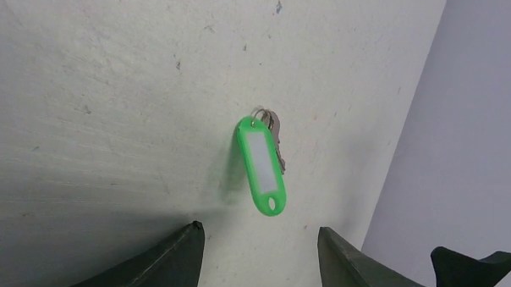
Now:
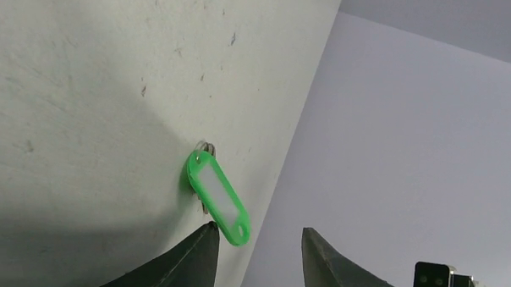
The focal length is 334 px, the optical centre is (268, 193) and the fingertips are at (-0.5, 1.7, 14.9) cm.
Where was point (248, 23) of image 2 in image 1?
out of view
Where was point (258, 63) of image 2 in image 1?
[326, 24]
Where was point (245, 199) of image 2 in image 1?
[337, 166]
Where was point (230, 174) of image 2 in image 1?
[308, 140]
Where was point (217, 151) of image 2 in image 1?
[284, 117]
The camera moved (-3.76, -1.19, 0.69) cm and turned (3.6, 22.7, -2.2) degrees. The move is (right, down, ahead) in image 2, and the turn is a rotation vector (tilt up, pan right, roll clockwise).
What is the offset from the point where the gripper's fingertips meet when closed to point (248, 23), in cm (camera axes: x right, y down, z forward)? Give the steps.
Match in image 1: out of view, so can't triangulate
Estimated depth ~ 15.4 cm
Right of the camera = (x - centre x) * depth / focal length = (248 - 268) * 15.4 / 334 = -0.9 cm
Down from the camera = (y - centre y) * depth / focal length = (23 - 193) * 15.4 / 334 = -7.8 cm
From the fingertips = (right, down, depth) - fingertips = (-0.9, -7.8, 15.4) - (-0.5, 1.7, 14.9) = (-0.4, -9.5, 0.5) cm
Between the fingers? no
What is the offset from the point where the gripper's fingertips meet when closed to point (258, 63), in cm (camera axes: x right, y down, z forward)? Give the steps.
Match in image 1: (326, 24)
Lens distortion: small
Corrected for the turn = (326, 24) rotated by (-3.6, -22.7, 2.2) degrees = (198, 48)
Shift in x = 198 - 258 = -60 px
Pixels from centre = 198 - 268 = -70 px
Depth = (focal length * move right - pixels from centre * move ahead) / shift = (334 * (-3.76) - (-70) * 0.69) / (-60) = (-1255.84 - (-48.3)) / (-60) = -1207.54 / (-60) = 20.1 cm
Right of the camera = (x - centre x) * depth / focal length = (258 - 268) * 20.1 / 334 = -0.6 cm
Down from the camera = (y - centre y) * depth / focal length = (63 - 193) * 20.1 / 334 = -7.8 cm
From the fingertips = (right, down, depth) - fingertips = (-0.6, -7.8, 20.1) - (-0.5, 1.7, 14.9) = (-0.1, -9.5, 5.2) cm
Between the fingers? no
